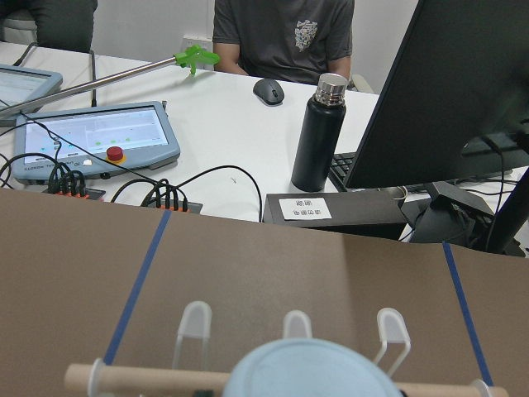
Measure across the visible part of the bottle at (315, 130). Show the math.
Real span ≈ 6.5 cm
Edge pixels: (302, 127), (337, 137)
Apparent span = √((337 - 302)² + (137 - 127)²) = 36 px
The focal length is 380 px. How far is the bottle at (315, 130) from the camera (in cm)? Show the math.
Distance from the camera = focal length × real span / apparent span = 380 × 6.5 / 36 = 68.6 cm
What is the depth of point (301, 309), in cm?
44.8
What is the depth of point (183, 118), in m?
0.910
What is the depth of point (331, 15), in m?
1.248
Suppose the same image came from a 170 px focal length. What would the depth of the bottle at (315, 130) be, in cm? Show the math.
Distance from the camera = focal length × real span / apparent span = 170 × 6.5 / 36 = 30.7 cm
